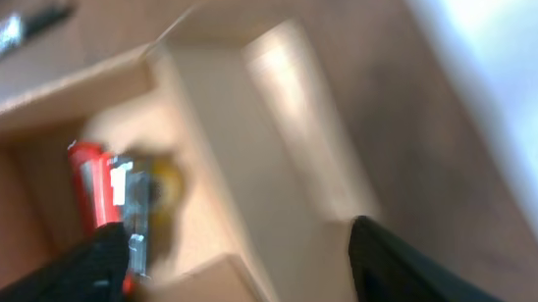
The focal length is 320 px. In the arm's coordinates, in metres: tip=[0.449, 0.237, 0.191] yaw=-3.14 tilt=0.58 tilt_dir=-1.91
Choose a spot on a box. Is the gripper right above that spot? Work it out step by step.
Box: pixel (213, 95)
Spot straight below the gripper: (190, 192)
Error right in the image ≈ 0.012 m
Error up in the image ≈ 0.078 m
Image right, in the arm's axes = (cos(yaw), sin(yaw)) = (cos(-3.14), sin(-3.14)) = (-1.000, -0.002)
Image up, in the arm's axes = (-sin(yaw), cos(yaw)) = (0.002, -1.000)
Move = error right · image right + error up · image up = 0.012 · (-1.000, -0.002) + 0.078 · (0.002, -1.000) = (-0.012, -0.078) m
New position = tip + move = (0.449, 0.237) + (-0.012, -0.078) = (0.437, 0.159) m
Distance to move = √((-0.012)² + (-0.078)²) = 0.079 m
Lined up (within 0.02 m)? 0.079 ≥ 0.02, so no
